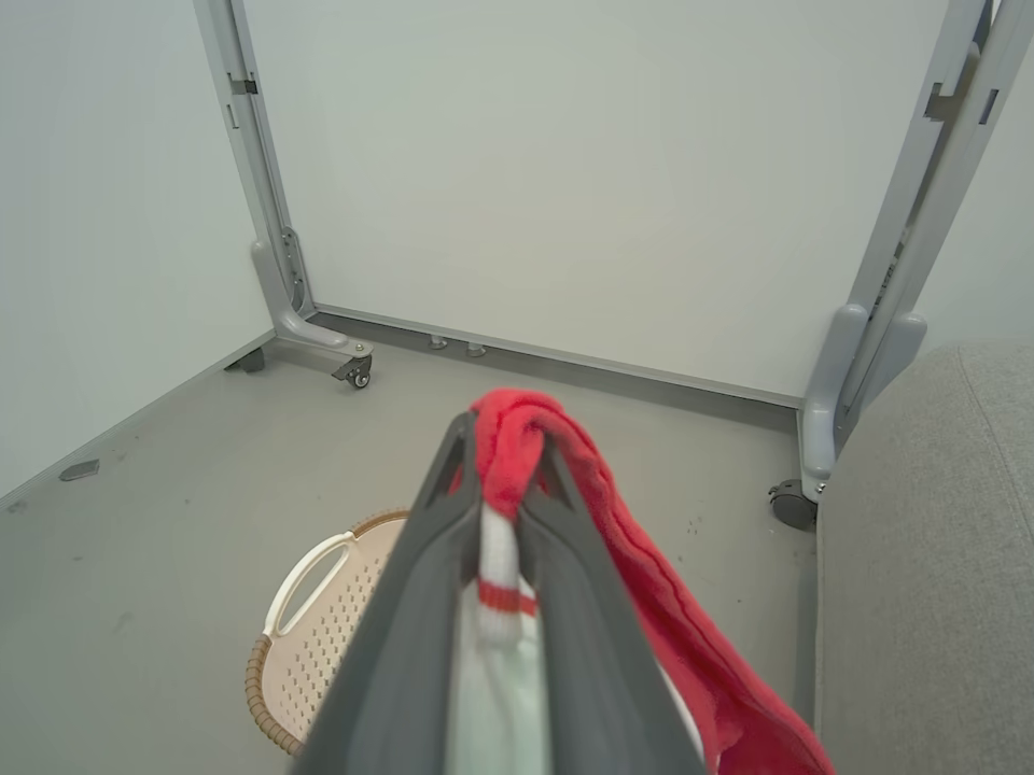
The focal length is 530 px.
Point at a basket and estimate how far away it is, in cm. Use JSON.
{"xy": [319, 636], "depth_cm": 49.3}
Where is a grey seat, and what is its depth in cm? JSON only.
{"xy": [995, 561], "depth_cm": 27.5}
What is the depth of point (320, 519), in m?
0.74
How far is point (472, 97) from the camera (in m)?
0.77
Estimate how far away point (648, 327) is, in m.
0.84
